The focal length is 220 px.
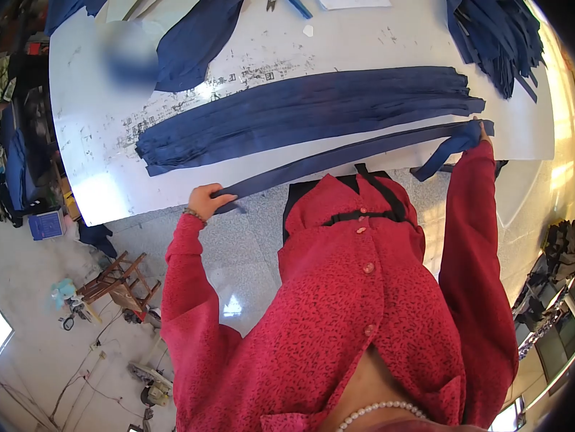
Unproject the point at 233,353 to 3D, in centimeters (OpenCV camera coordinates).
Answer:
(-6.1, 16.5, 22.0)

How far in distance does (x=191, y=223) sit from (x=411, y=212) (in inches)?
18.07

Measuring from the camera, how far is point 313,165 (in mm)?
467

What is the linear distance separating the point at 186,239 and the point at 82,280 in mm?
2590

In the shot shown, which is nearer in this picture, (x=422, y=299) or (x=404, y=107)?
(x=422, y=299)

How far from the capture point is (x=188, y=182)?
0.649m

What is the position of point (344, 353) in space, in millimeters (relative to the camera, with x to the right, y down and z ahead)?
(54, 123, 167)

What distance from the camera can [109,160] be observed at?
0.625 m

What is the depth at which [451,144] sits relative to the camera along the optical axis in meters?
0.417

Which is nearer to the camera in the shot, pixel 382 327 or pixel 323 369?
pixel 323 369

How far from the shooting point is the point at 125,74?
458 mm

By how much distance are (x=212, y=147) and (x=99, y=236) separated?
2281mm

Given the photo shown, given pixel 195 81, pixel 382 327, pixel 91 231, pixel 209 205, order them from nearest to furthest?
pixel 382 327 < pixel 209 205 < pixel 195 81 < pixel 91 231

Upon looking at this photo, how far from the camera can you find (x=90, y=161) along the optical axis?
0.635 metres

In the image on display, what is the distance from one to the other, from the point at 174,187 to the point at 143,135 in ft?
0.687

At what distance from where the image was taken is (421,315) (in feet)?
0.548

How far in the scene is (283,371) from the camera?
0.518 ft

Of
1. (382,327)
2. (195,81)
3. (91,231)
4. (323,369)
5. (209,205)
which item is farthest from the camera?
(91,231)

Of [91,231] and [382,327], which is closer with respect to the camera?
[382,327]

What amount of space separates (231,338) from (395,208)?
37.9 centimetres

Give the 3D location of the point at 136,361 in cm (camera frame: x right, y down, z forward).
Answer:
(-188.3, 188.4, 185.6)

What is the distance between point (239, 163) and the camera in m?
0.628

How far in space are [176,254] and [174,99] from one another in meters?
0.464
